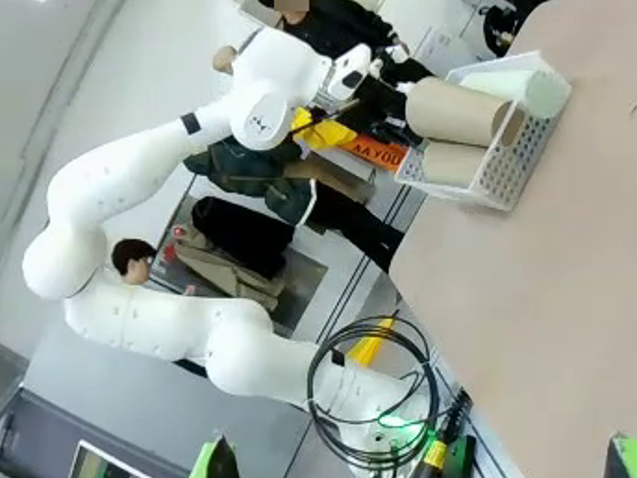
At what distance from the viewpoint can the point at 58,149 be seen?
13.844 ft

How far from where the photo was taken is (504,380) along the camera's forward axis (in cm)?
64.7

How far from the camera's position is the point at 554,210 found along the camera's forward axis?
0.723 meters

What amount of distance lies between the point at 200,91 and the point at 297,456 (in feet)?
7.923

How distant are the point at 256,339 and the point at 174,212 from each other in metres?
3.215

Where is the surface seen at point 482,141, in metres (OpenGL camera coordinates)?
(0.214, 0.129, -0.861)

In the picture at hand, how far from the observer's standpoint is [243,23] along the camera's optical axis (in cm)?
407.6

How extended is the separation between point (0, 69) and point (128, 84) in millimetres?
1084

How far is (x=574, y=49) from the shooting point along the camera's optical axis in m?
0.886

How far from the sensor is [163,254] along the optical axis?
13.720ft

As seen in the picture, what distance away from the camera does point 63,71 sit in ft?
12.943

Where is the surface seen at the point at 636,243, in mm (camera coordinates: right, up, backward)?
(274, -3, -538)

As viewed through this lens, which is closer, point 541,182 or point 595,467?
point 595,467

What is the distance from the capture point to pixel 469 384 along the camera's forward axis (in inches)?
28.33

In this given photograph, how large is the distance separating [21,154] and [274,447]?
2.471m

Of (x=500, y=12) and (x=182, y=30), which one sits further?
(x=182, y=30)

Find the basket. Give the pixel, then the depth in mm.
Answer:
(493,167), 826 mm

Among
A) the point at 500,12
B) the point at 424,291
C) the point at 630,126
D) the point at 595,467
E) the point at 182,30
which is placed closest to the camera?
the point at 595,467
